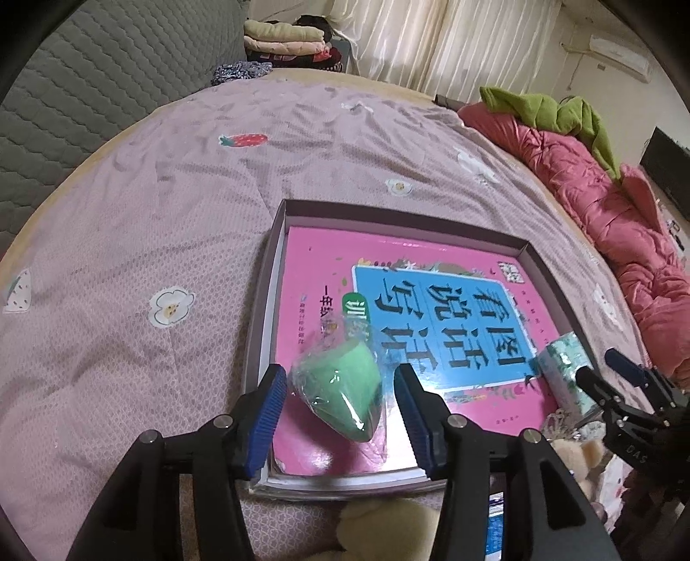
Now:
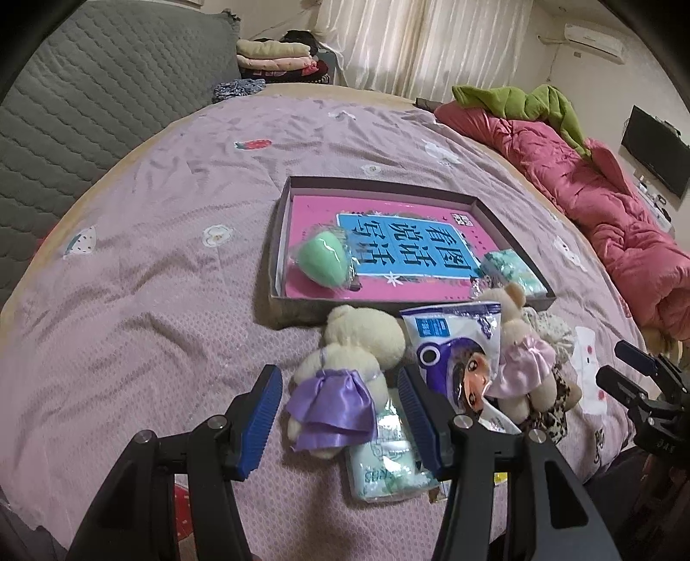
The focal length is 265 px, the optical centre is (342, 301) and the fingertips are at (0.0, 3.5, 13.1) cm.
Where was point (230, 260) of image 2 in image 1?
[189, 357]
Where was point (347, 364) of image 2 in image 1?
out of view
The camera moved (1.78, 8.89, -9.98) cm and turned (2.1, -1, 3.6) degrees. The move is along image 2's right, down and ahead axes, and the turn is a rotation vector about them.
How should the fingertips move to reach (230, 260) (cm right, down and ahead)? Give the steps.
Match in image 1: (189, 357)
Lens distortion: too large to triangulate
Depth by eye ~ 24.7 cm
Right of the camera ~ -11.2 cm
Down from the camera ~ -4.1 cm
Offset = (right, down, depth) - fingertips = (-11.2, -4.1, 24.7) - (0.0, 3.5, 13.1) = (-11.2, -7.6, 11.6) cm
Would closing now pinch that exact spot? no
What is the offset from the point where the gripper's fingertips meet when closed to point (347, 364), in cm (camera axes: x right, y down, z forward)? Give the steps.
Match in image 1: out of view, so can't triangulate
Depth by eye ~ 15.4 cm
Right of the camera = (x - centre x) * depth / focal length = (347 - 342) * 15.4 / 265 = 0.3 cm
Down from the camera = (y - centre y) * depth / focal length = (364 - 301) * 15.4 / 265 = 3.7 cm
Offset = (right, down, depth) - fingertips = (0.3, 3.7, 15.4) - (0.0, 3.5, 13.1) = (0.3, 0.2, 2.3) cm
Would closing now pinch that exact spot? no
